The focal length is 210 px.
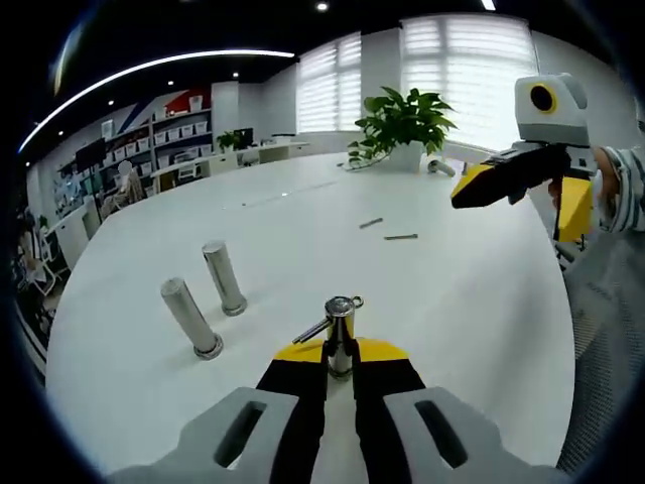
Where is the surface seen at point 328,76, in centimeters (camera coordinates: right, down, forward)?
(-14.7, -285.8, 274.6)

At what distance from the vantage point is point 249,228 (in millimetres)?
324

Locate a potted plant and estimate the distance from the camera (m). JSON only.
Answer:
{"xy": [403, 121], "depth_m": 0.682}

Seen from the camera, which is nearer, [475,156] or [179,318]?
[179,318]

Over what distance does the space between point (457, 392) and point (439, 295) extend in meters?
0.10

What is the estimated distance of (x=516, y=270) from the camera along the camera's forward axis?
0.706 ft

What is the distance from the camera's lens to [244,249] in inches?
10.52

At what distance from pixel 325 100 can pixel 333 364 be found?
385.5 centimetres

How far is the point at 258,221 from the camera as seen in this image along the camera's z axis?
0.35 metres

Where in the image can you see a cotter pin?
[318, 327]

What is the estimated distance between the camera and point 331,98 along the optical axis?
9.539 feet

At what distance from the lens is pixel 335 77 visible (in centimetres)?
266.9

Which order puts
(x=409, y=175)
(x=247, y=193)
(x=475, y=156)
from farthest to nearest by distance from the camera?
(x=475, y=156)
(x=409, y=175)
(x=247, y=193)

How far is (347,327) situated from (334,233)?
0.22 metres

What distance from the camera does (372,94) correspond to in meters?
2.35

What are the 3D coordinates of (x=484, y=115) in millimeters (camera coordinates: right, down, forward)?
(1550, -1365, 1509)

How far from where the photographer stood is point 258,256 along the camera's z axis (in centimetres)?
25.3

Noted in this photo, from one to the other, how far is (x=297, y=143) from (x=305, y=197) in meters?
2.90

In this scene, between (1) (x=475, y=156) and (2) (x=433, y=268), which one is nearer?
(2) (x=433, y=268)

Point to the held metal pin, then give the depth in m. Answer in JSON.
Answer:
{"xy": [341, 331], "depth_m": 0.096}
